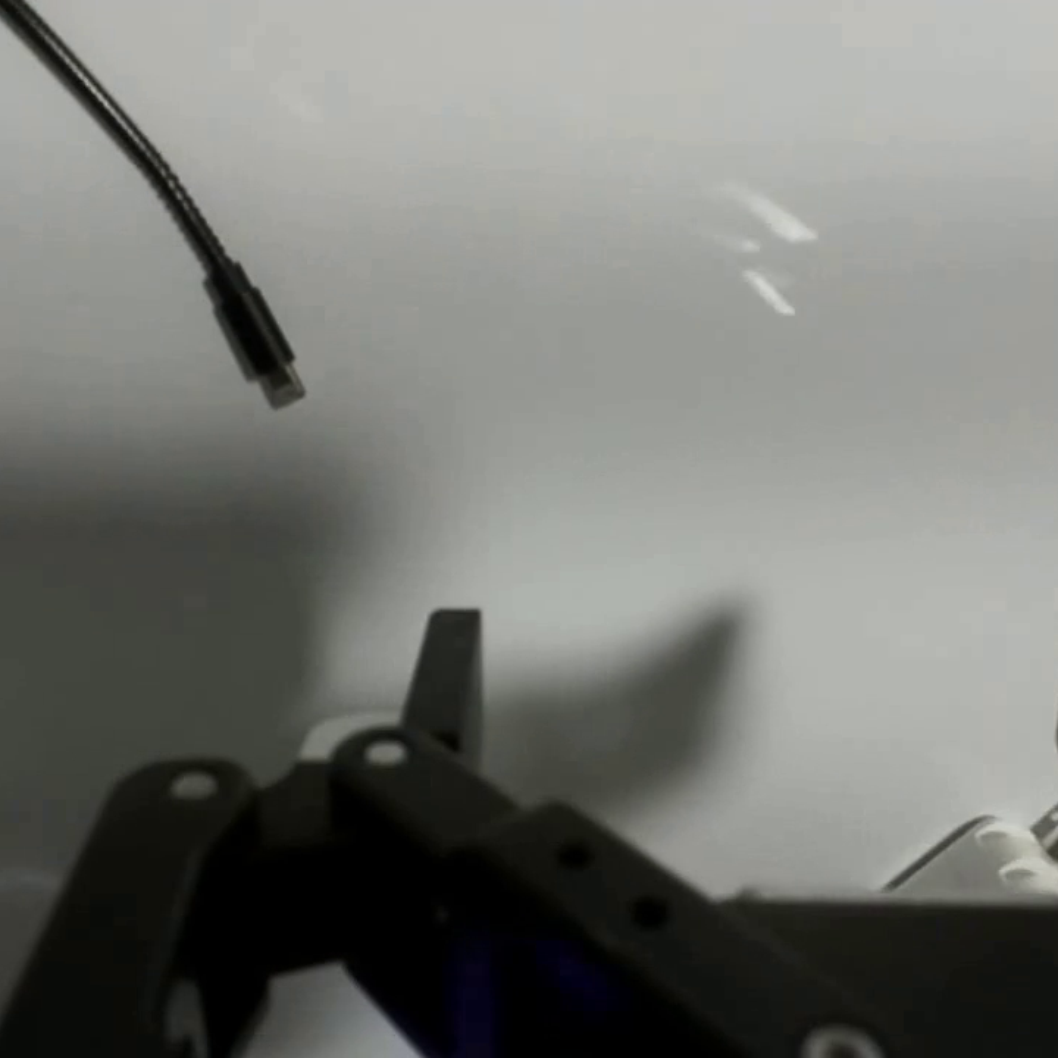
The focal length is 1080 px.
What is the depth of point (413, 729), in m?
0.122
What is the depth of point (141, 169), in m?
0.180
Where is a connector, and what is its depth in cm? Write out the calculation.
Location: (266, 357)
Edge pixels: (218, 272), (291, 403)
Size in the image = √((291 − 218)² + (403 − 272)²) = 150 px
Real size ≈ 2.6 cm
Depth = focal length × real size / size in the image = 1080 × 2.6 / 150 = 18.7 cm
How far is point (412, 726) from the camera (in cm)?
12.3
